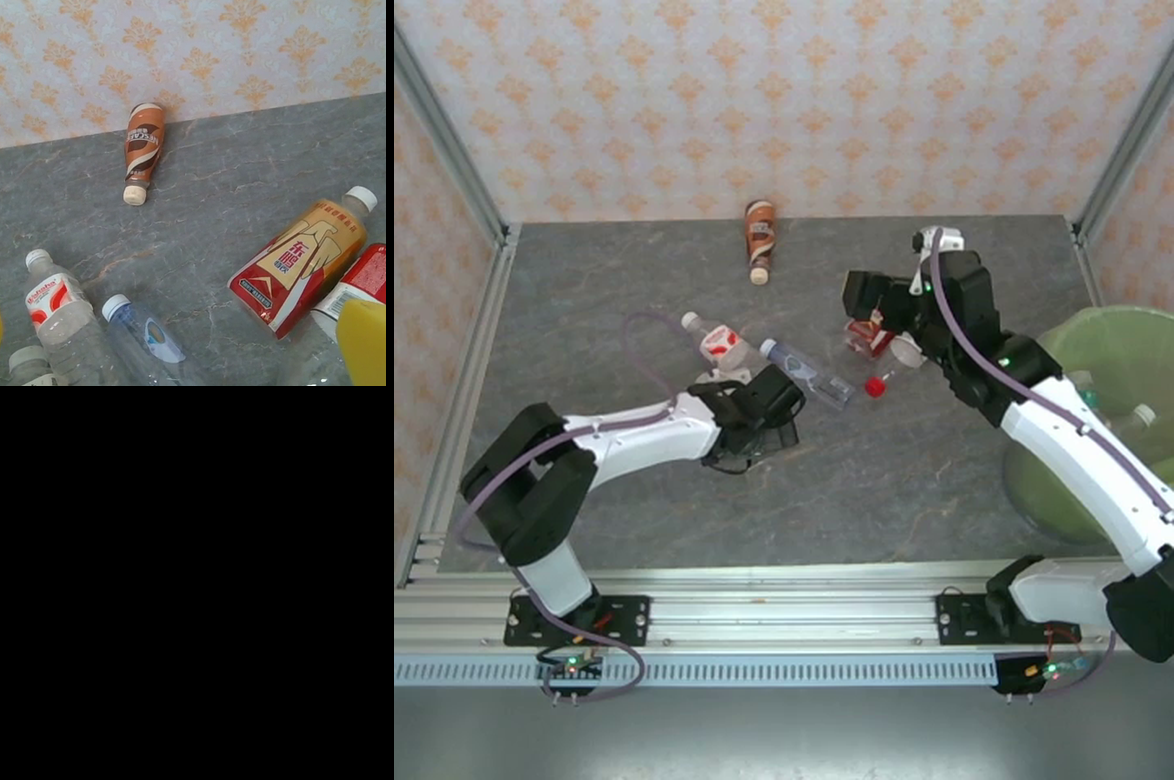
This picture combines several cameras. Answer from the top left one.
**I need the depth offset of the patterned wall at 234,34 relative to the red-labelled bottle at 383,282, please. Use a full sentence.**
The patterned wall at 234,34 sits deeper in the scene than the red-labelled bottle at 383,282, by 6.2 inches.

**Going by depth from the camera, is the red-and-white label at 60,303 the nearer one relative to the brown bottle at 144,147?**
Yes

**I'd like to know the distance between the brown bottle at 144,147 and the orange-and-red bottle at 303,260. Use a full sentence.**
The actual distance between the brown bottle at 144,147 and the orange-and-red bottle at 303,260 is close to 11.1 inches.

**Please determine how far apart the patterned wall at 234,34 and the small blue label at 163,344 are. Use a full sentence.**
The distance separating the patterned wall at 234,34 and the small blue label at 163,344 is roughly 15.9 inches.

